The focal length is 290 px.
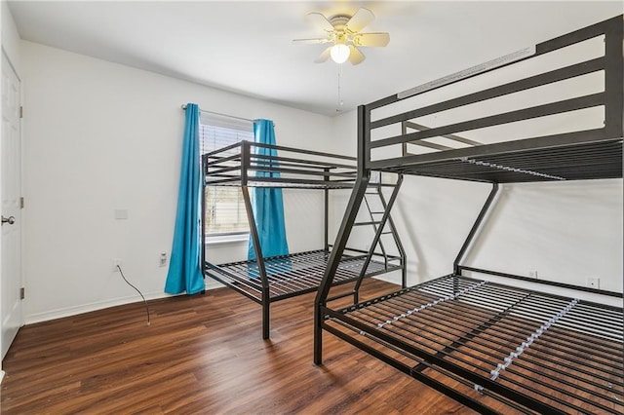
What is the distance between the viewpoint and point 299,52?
2.70m

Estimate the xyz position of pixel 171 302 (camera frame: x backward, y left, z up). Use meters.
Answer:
(-3.04, 1.46, -0.98)

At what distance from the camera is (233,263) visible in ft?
11.5

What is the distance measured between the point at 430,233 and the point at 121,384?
10.2ft

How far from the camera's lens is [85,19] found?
2.23 m

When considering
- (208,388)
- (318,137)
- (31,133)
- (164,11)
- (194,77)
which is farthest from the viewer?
(318,137)

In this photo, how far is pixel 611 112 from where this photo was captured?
36.3 inches

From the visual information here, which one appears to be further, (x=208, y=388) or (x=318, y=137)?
(x=318, y=137)

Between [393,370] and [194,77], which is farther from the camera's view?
[194,77]

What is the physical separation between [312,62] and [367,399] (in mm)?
2814

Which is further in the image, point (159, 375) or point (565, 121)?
point (565, 121)

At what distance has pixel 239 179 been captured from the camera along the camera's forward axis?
264 centimetres

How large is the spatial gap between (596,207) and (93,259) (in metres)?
4.43

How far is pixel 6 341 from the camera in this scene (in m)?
1.99

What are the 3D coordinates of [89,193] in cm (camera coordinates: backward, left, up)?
(-279, 212, 13)

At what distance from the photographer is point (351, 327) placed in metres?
1.72

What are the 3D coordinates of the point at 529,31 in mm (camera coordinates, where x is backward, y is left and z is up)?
(-2338, -1738, 1404)

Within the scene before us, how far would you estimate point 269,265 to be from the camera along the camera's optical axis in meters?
3.52

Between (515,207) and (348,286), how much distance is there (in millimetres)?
1940

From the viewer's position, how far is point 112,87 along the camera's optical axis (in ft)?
9.53

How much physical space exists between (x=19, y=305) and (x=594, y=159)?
4.02 meters

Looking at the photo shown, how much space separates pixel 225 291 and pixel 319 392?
6.84 ft

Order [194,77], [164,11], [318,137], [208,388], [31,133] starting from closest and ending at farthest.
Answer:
1. [208,388]
2. [164,11]
3. [31,133]
4. [194,77]
5. [318,137]
